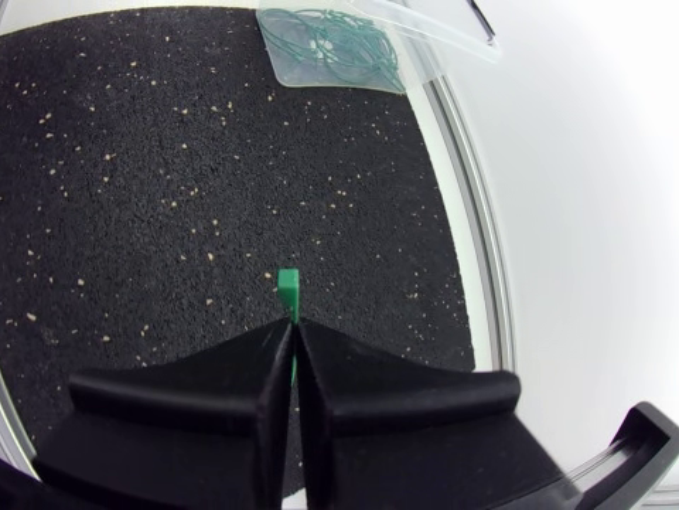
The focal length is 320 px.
Along the camera's viewing axis, the point at (137, 478) is 2.6 cm out.
In camera coordinates, the point at (119, 231) has a depth of 23.0 cm.
In the depth comparison of the point at (122, 207) and the point at (494, 48), the closer one is the point at (122, 207).
